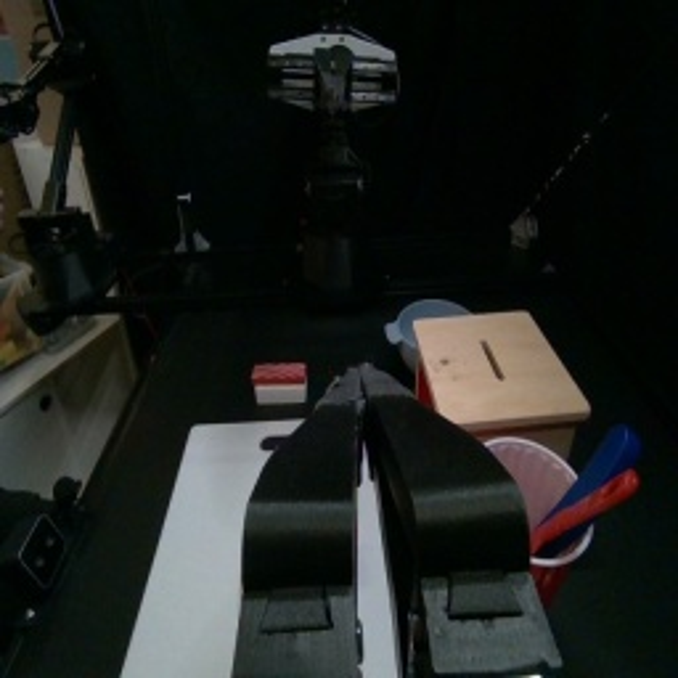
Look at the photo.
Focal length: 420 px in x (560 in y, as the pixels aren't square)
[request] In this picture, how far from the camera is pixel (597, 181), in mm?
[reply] 729 millimeters
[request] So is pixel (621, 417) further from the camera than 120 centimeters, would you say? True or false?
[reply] false
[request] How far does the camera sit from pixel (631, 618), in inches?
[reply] 14.9 inches
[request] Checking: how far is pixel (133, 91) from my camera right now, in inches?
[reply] 33.0 inches
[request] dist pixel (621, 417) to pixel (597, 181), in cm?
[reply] 34.2 centimeters
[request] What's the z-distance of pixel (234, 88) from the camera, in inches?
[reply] 33.0 inches
